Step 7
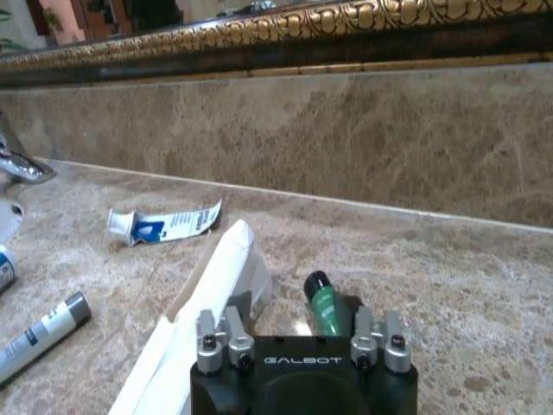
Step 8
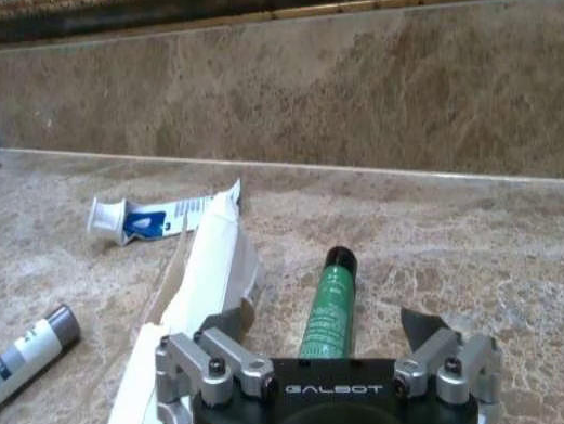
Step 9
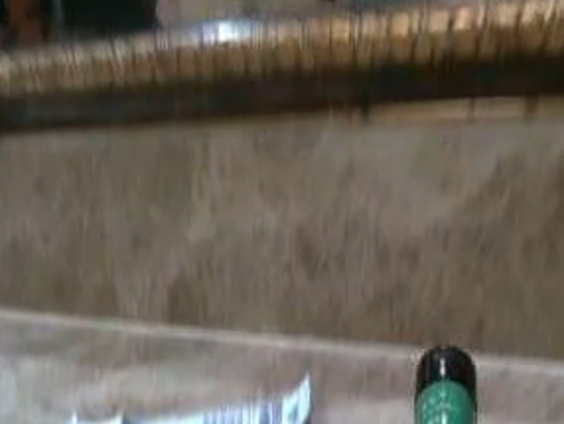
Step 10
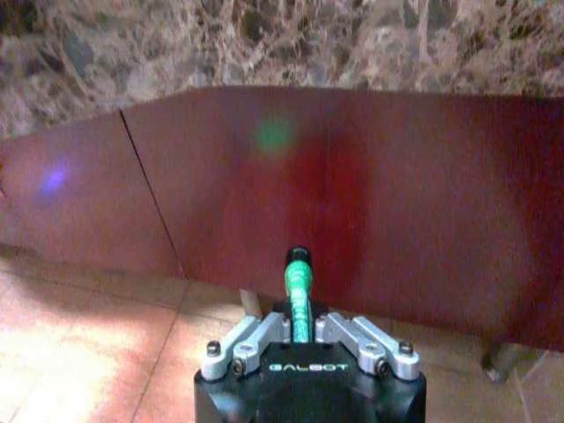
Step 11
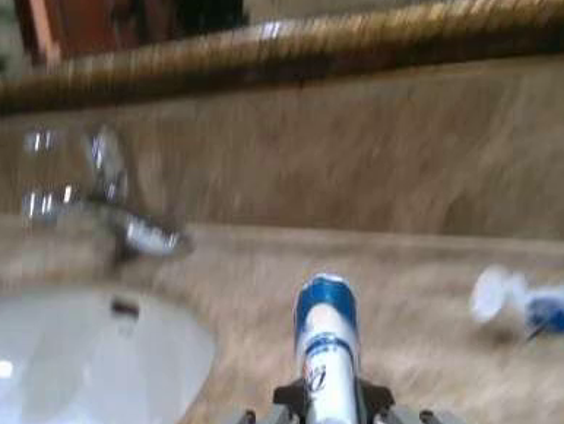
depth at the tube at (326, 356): 0.214m
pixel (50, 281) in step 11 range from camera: 0.600m
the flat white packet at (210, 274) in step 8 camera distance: 0.234m
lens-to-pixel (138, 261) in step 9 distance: 0.558m
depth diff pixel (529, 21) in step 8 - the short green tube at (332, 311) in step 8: 0.057m
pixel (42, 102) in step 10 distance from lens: 0.298m
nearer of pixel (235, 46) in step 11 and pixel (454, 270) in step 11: Pixel (454, 270) in step 11
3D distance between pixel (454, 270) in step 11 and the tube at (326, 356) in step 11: 0.256m
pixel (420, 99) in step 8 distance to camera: 0.332m
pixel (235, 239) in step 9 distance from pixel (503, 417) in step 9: 0.227m
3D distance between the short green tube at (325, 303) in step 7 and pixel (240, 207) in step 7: 0.205m
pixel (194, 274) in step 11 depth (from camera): 0.517m
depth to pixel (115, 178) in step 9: 0.548m
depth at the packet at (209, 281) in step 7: 0.222m
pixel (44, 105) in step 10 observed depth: 0.300m
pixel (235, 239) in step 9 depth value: 0.500m
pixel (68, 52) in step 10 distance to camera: 0.279m
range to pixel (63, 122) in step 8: 0.555m
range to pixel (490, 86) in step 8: 0.303m
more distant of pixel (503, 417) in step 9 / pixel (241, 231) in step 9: Pixel (241, 231) in step 9
